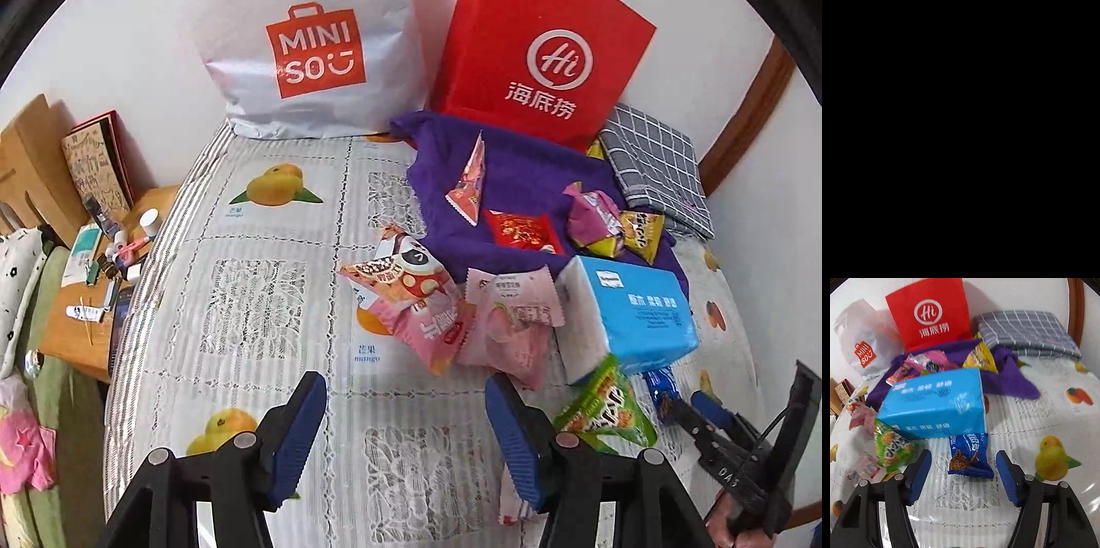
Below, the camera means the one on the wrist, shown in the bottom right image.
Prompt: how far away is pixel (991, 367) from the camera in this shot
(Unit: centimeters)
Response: approximately 25 cm

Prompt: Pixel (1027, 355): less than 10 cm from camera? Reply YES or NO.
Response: NO

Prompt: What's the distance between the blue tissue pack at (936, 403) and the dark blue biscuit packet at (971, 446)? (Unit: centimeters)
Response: approximately 7 cm

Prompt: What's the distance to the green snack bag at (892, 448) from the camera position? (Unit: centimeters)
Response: approximately 14 cm

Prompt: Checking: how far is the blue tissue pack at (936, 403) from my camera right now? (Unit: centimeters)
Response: approximately 15 cm

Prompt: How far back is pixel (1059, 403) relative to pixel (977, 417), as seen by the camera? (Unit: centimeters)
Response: approximately 4 cm

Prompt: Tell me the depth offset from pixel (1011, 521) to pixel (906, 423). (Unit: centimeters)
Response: approximately 6 cm

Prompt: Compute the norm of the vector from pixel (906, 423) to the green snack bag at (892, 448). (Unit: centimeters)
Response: approximately 4 cm

